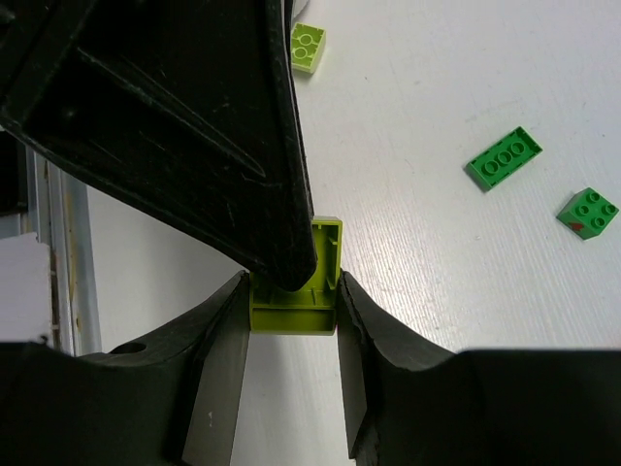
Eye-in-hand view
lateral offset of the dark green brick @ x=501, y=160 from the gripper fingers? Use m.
right: 0.181 meters

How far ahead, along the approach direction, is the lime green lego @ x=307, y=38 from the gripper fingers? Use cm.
approximately 31.0 centimeters

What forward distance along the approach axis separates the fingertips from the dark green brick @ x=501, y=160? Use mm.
approximately 197 millimeters

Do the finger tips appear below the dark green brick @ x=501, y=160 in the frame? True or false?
true

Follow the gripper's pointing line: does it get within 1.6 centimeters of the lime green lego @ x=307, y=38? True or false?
false

